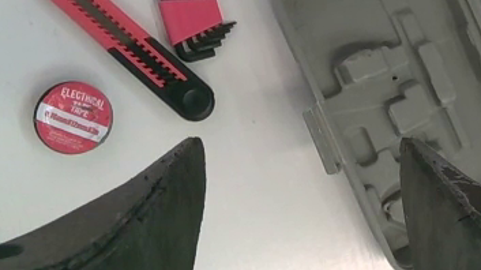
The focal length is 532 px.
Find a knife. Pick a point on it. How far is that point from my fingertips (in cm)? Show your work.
Where the fingertips would meet: pixel (301, 151), depth ≈ 14.9 cm
Knife: pixel (102, 21), depth ≈ 31.2 cm
Forward = object depth − fingertip depth = 31.2 − 14.9 = 16.3 cm
Right of the fingertips ≈ -12.0 cm
Down from the fingertips ≈ -5.7 cm
Distance = √(forward² + right² + down²) = √(16.3² + (-12.0)² + (-5.7)²) = 21.0 cm
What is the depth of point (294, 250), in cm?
33.5
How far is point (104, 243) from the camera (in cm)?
7.9
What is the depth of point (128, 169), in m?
0.320
